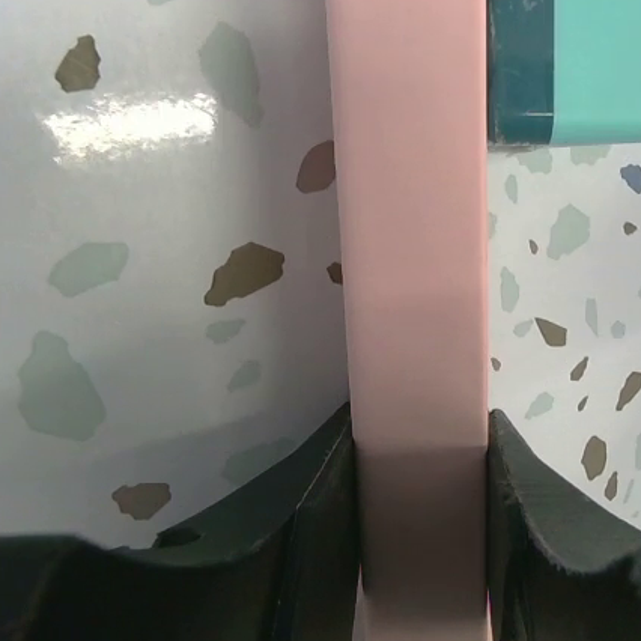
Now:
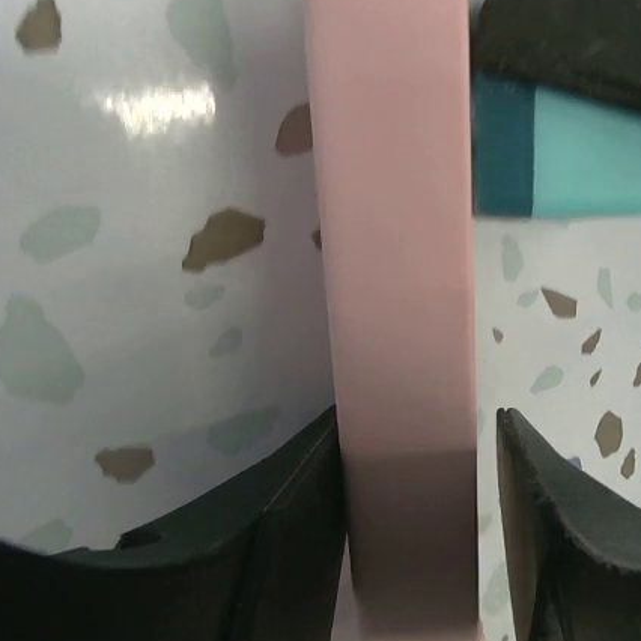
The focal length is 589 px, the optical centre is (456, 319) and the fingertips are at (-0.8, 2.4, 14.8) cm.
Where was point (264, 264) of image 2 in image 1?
[282, 298]
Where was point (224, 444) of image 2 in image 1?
[238, 476]
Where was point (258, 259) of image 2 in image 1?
[277, 293]
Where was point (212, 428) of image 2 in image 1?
[227, 461]
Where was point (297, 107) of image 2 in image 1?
[319, 144]
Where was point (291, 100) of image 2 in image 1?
[313, 137]
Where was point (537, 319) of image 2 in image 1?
[532, 348]
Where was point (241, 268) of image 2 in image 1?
[261, 302]
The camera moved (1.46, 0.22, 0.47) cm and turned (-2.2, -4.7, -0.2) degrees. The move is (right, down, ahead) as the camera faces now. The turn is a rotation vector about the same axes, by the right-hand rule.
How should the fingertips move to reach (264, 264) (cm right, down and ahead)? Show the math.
Same point in image 1: (282, 298)
Lens distortion: small
Without the rotation = (282, 298) rotated by (2.2, 4.7, 0.2) degrees = (333, 275)
Parallax in x = 333 - 264 = 69 px
Pixels from centre = 333 - 456 = -123 px
Depth = (focal length · move right - pixels from centre · move ahead) / parallax = (589 · 1.46 - (-123) · 0.47) / 69 = (859.94 - (-57.81)) / 69 = 917.75 / 69 = 13.3 cm
Right of the camera = (x - centre x) · depth / focal length = (264 - 456) · 13.3 / 589 = -4.3 cm
Down from the camera = (y - centre y) · depth / focal length = (264 - 319) · 13.3 / 589 = -1.2 cm
From the fingertips = (right, down, depth) - fingertips = (-4.3, -1.2, 13.3) - (-0.8, 2.4, 14.8) = (-3.5, -3.6, -1.5) cm
If I closed now, would that point be between the fingertips? no
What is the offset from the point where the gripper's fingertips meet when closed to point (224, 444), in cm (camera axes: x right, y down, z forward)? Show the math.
Same point in image 1: (238, 476)
Lens distortion: small
Without the rotation = (238, 476) rotated by (2.2, 4.7, 0.2) degrees = (293, 448)
Parallax in x = 293 - 224 = 69 px
Pixels from centre = 293 - 456 = -163 px
Depth = (focal length · move right - pixels from centre · move ahead) / parallax = (589 · 1.46 - (-163) · 0.47) / 69 = (859.94 - (-76.61)) / 69 = 936.55 / 69 = 13.6 cm
Right of the camera = (x - centre x) · depth / focal length = (224 - 456) · 13.6 / 589 = -5.4 cm
Down from the camera = (y - centre y) · depth / focal length = (444 - 319) · 13.6 / 589 = 2.9 cm
From the fingertips = (right, down, depth) - fingertips = (-5.4, 2.9, 13.6) - (-0.8, 2.4, 14.8) = (-4.6, 0.5, -1.2) cm
If I closed now, would that point be between the fingertips? maybe
